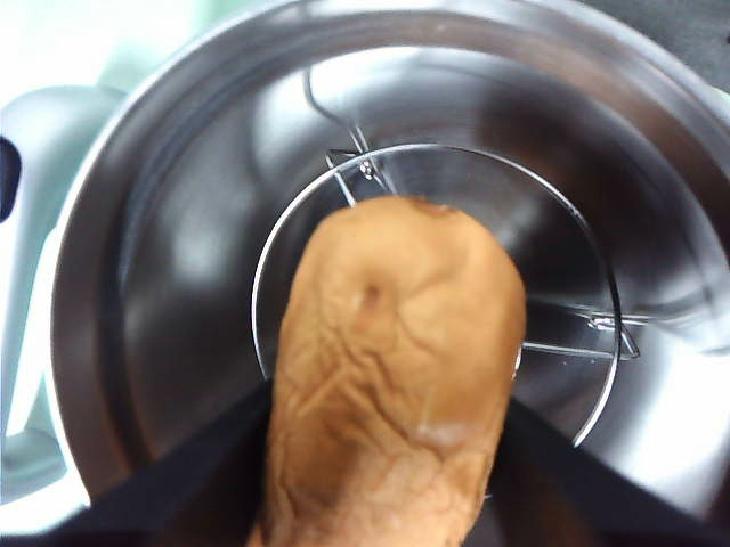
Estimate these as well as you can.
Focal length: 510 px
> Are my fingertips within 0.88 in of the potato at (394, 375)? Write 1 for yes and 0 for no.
0
